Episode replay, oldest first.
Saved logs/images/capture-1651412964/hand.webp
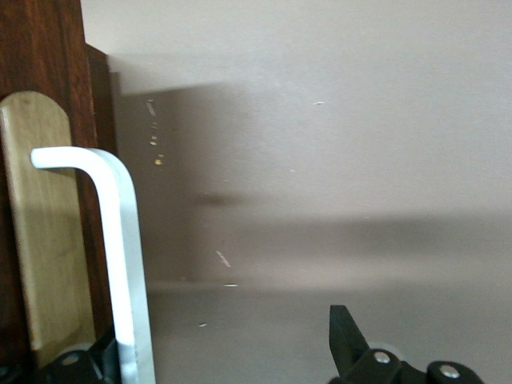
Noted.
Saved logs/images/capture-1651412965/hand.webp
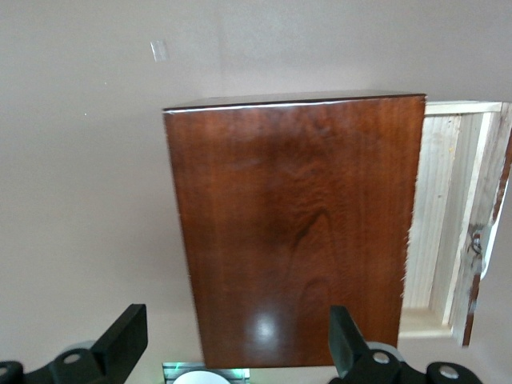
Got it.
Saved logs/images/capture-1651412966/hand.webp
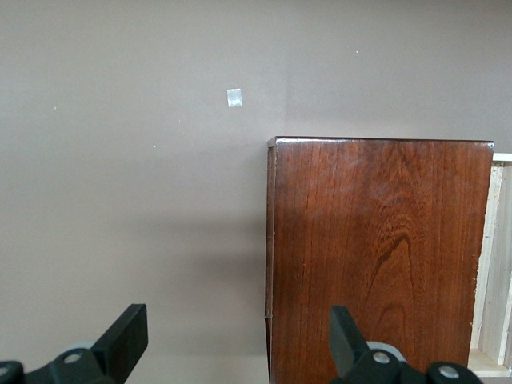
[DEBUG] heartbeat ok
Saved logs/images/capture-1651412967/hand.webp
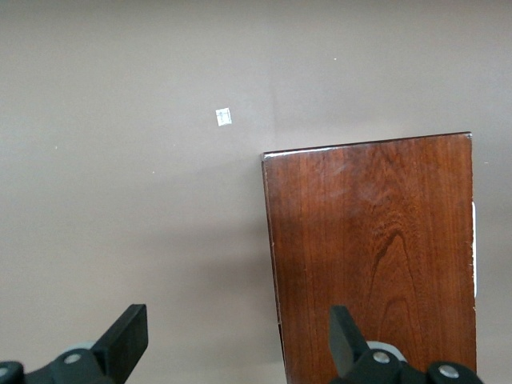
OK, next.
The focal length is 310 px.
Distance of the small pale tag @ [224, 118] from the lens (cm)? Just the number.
57.1
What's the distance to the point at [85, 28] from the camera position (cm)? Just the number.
54.6
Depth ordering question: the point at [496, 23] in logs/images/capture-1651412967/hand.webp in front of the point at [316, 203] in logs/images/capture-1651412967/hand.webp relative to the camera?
No
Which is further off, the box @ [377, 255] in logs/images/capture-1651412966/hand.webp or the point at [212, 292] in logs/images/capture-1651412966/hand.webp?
point at [212, 292] in logs/images/capture-1651412966/hand.webp
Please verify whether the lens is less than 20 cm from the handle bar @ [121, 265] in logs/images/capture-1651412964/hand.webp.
Yes
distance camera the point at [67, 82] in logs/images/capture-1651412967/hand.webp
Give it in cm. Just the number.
55.6
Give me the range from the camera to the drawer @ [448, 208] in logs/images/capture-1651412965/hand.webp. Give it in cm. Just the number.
41.9
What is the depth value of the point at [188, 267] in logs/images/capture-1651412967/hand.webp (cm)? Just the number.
60.3
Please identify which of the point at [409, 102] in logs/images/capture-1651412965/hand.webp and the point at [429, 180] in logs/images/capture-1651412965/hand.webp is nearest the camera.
point at [409, 102] in logs/images/capture-1651412965/hand.webp
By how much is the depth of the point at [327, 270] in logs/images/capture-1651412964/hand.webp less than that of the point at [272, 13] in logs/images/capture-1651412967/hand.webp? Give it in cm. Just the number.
29.7
